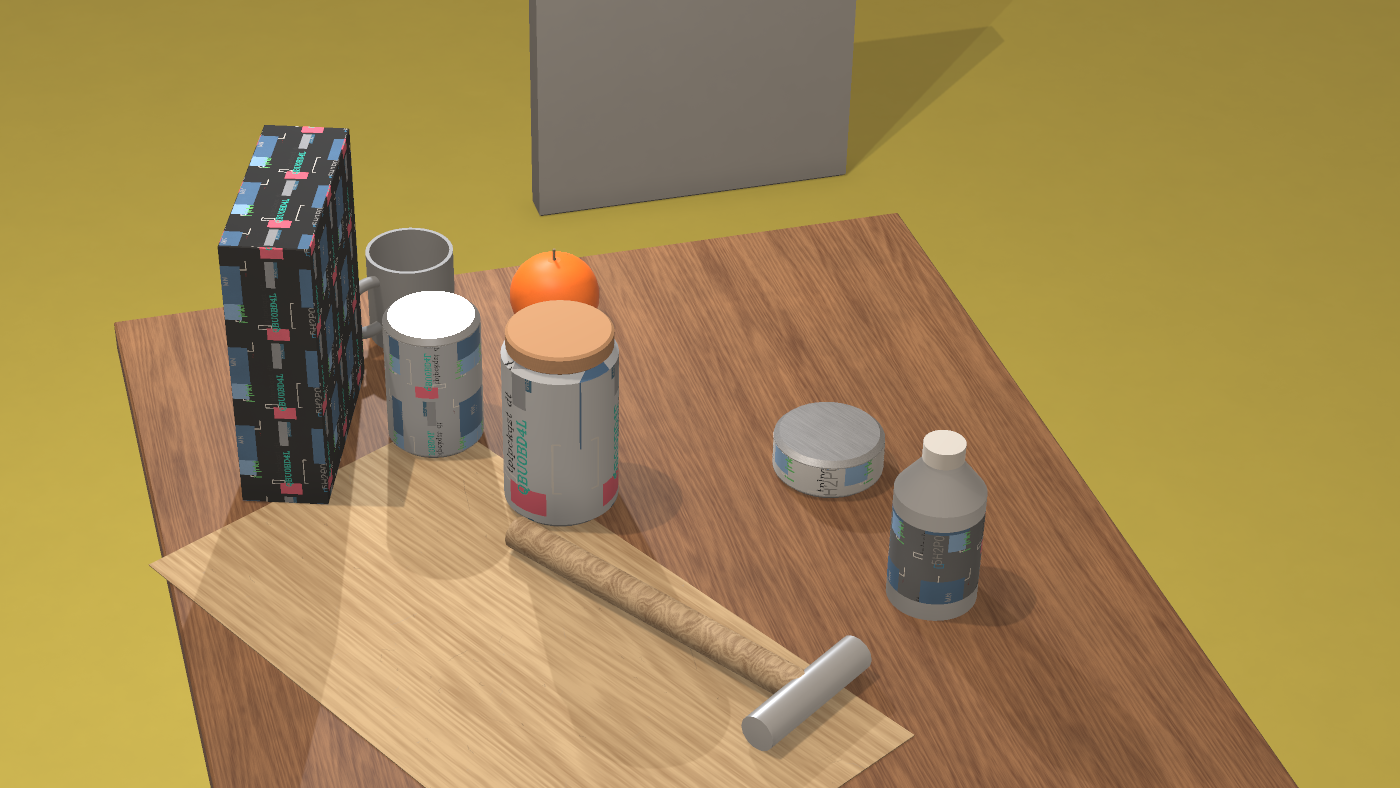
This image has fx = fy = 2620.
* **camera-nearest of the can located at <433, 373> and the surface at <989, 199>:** the can located at <433, 373>
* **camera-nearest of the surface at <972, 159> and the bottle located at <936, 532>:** the bottle located at <936, 532>
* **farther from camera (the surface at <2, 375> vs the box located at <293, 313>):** the surface at <2, 375>
